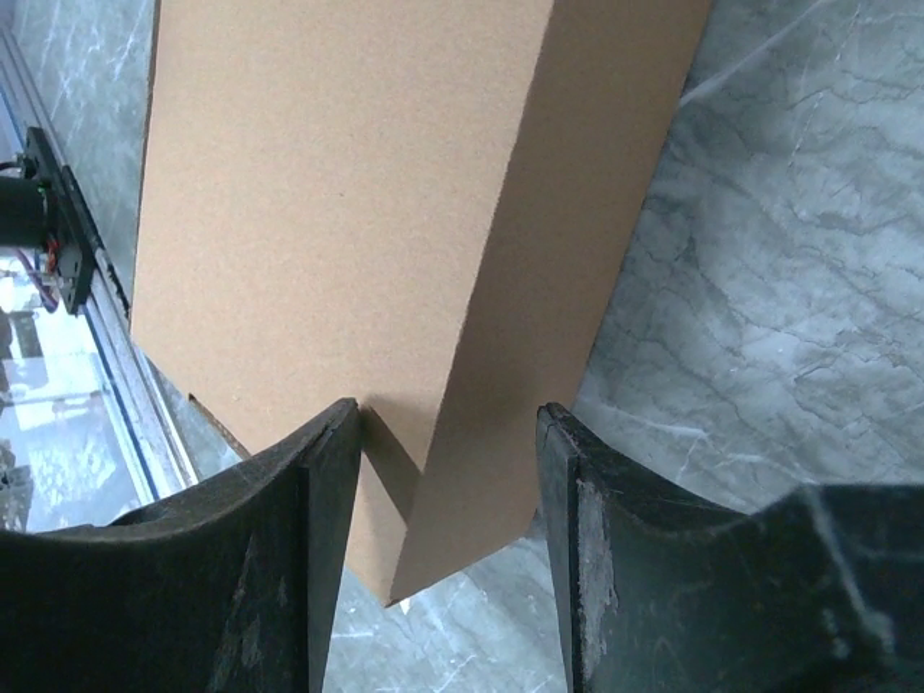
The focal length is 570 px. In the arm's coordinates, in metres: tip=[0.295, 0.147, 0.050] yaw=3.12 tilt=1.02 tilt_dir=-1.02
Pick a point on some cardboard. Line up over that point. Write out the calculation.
Cardboard: at (393, 195)
Spot straight below the gripper: (461, 406)
Offset right in the picture ≈ -0.004 m
Offset up in the picture ≈ 0.052 m
Picture right, in the arm's axes = (cos(yaw), sin(yaw)) = (cos(3.12), sin(3.12)) = (-1.000, 0.022)
Picture up, in the arm's axes = (-sin(yaw), cos(yaw)) = (-0.022, -1.000)
Move = offset right × picture right + offset up × picture up = -0.004 × (-1.000, 0.022) + 0.052 × (-0.022, -1.000) = (0.003, -0.052) m
Goal = tip + move = (0.295, 0.147) + (0.003, -0.052) = (0.298, 0.095) m
Length of the move = √(0.003² + (-0.052)²) = 0.052 m
Lined up already (within 0.02 m)? 0.052 ≥ 0.02, so no
